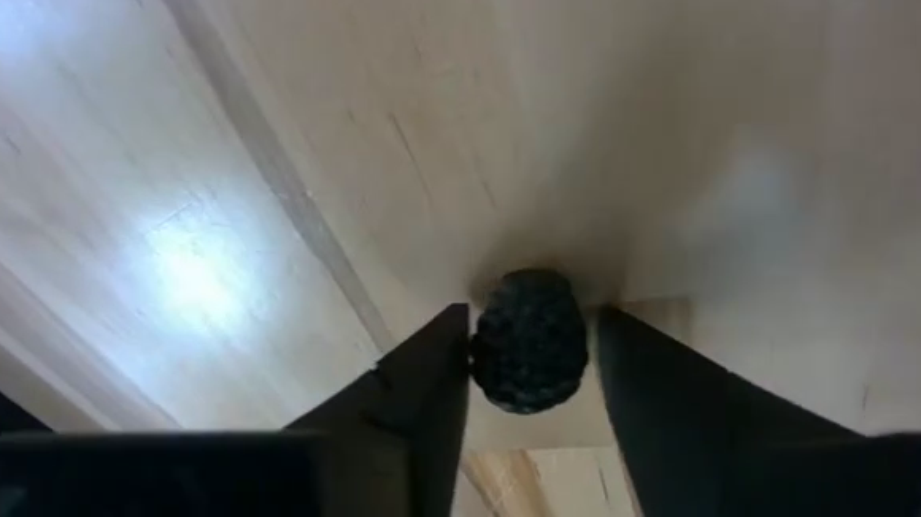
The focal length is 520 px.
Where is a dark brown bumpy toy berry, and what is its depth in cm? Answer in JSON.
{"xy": [529, 340], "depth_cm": 9.1}
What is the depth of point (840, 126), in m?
0.07
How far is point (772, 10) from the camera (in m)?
0.07
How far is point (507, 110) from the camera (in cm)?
8.0
